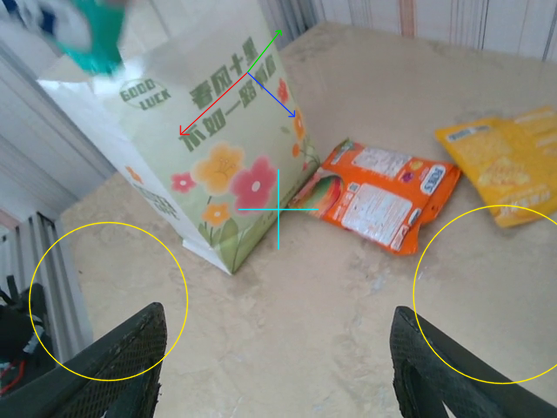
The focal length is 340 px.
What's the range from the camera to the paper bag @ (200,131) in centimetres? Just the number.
30.8

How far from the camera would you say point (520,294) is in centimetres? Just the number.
30.4

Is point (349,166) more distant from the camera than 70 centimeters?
no

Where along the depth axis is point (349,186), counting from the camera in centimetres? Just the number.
41.2

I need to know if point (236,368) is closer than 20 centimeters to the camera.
no

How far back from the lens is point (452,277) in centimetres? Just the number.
33.4

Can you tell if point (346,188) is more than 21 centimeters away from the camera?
yes

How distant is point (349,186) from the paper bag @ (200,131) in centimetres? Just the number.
19.2

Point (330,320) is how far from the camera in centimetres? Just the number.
35.1

